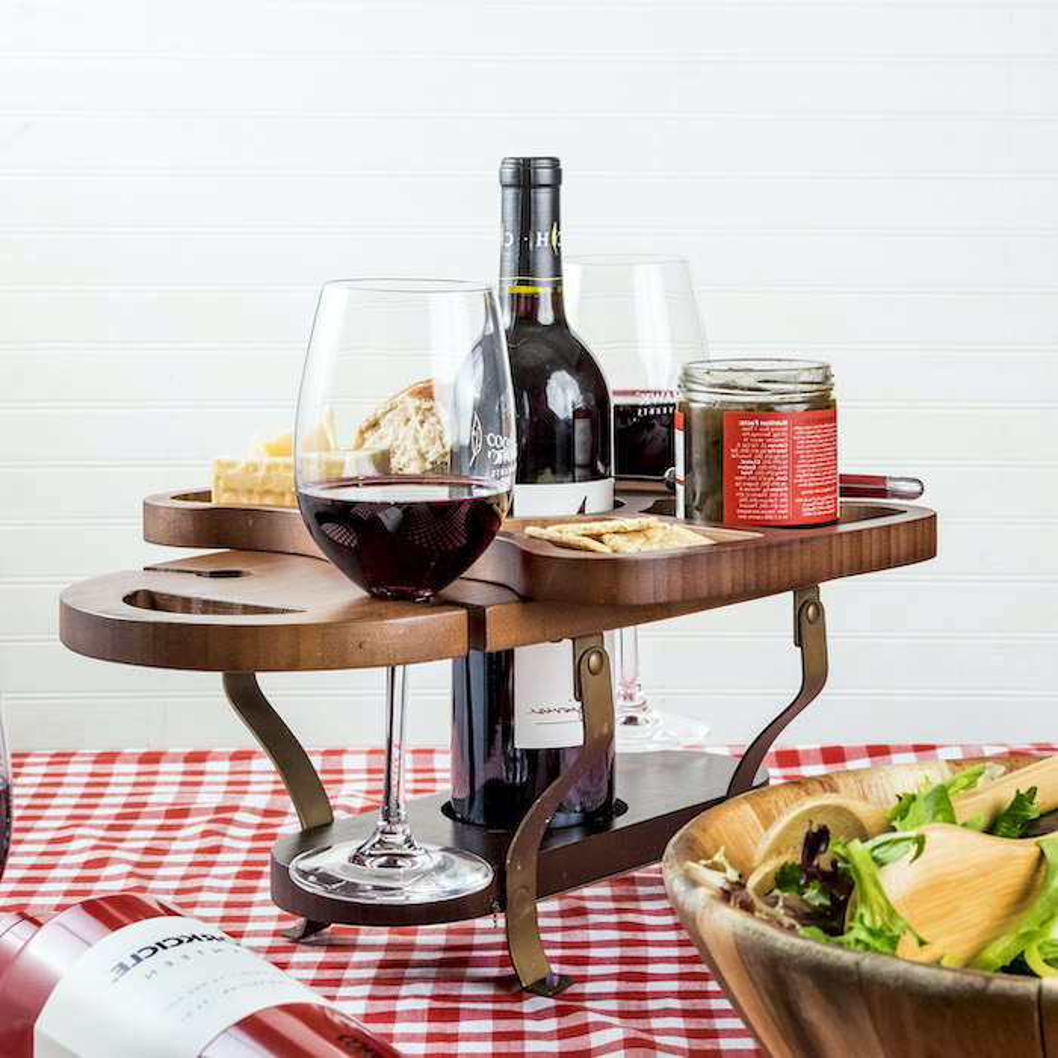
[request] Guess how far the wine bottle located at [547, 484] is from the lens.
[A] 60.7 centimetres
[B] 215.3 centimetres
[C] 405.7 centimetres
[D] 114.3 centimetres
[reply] D
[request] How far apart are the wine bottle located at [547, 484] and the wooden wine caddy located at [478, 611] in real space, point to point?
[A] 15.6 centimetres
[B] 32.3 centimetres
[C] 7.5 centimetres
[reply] A
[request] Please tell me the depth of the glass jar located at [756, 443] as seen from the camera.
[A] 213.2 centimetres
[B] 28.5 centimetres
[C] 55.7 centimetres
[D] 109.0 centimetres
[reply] D
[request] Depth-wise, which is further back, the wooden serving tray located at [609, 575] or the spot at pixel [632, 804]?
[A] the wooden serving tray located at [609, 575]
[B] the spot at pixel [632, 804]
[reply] B
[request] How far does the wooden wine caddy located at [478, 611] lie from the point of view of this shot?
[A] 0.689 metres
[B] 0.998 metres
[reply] B
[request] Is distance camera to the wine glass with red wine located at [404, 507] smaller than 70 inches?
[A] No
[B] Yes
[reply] B
